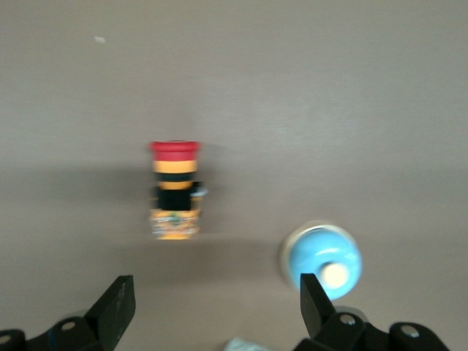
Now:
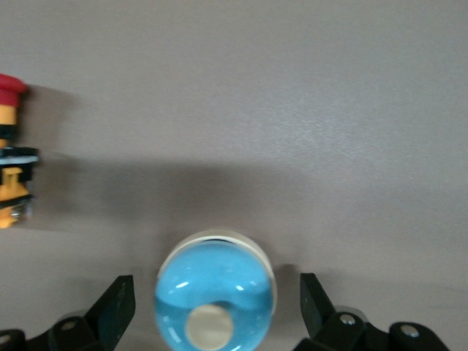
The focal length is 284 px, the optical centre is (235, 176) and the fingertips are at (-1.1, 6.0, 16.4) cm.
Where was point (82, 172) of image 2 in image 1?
[230, 194]
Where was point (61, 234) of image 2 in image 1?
[221, 234]
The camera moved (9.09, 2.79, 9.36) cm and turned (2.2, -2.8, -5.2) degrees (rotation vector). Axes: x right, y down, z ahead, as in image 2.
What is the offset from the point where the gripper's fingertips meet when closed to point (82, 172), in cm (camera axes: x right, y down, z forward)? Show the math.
Same point in image 1: (230, 194)
Lens distortion: small
Without the rotation = (230, 194) rotated by (-2.2, 2.8, 5.2) degrees = (242, 205)
Parallax in x = 242 - 82 = 160 px
Pixels from centre = 242 - 235 = 7 px
Depth = (focal length * move right - pixels from centre * move ahead) / parallax = (284 * 9.09 - 7 * 9.36) / 160 = (2581.56 - 65.52) / 160 = 2516.04 / 160 = 15.7 cm
Right of the camera = (x - centre x) * depth / focal length = (82 - 235) * 15.7 / 284 = -8.5 cm
Down from the camera = (y - centre y) * depth / focal length = (172 - 176) * 15.7 / 284 = -0.2 cm
Offset = (right, down, depth) - fingertips = (-8.5, -0.2, 15.7) - (-1.1, 6.0, 16.4) = (-7.4, -6.2, -0.7) cm
Would closing now pinch that exact spot? no
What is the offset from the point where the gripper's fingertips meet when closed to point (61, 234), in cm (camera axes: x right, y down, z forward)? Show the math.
Same point in image 1: (221, 234)
Lens distortion: small
Without the rotation = (221, 234) rotated by (-2.2, 2.8, 5.2) degrees = (229, 244)
Parallax in x = 229 - 61 = 168 px
Pixels from centre = 229 - 235 = -6 px
Depth = (focal length * move right - pixels from centre * move ahead) / parallax = (284 * 9.09 - (-6) * 9.36) / 168 = (2581.56 - (-56.16)) / 168 = 2637.72 / 168 = 15.7 cm
Right of the camera: about -9.8 cm
Down from the camera: about 3.2 cm
Offset = (right, down, depth) - fingertips = (-9.8, 3.2, 15.7) - (-1.1, 6.0, 16.4) = (-8.7, -2.8, -0.7) cm
Would closing now pinch that exact spot? no
